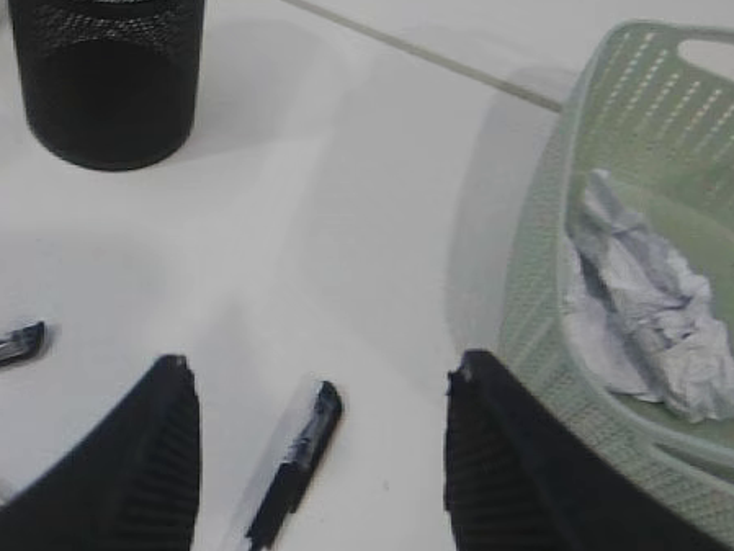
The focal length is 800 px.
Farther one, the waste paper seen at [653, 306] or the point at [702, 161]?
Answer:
point at [702, 161]
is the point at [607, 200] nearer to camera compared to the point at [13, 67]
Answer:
Yes
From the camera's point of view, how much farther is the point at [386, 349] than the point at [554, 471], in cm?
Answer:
27.1
